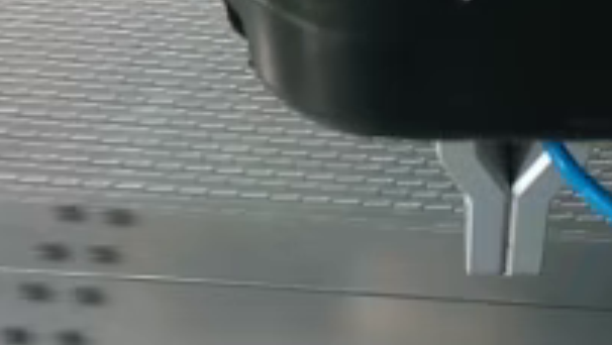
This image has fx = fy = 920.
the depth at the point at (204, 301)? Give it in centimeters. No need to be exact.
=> The camera is 55 cm from the point at (204, 301).
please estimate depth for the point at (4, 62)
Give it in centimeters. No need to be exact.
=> Approximately 70 cm.
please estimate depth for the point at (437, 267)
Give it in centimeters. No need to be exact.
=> 56 cm from the camera.
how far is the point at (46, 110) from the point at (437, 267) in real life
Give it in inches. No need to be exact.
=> That's roughly 12 in.
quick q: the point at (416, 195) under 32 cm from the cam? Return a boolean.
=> false
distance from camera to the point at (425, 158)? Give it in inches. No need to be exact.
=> 24 in or so.
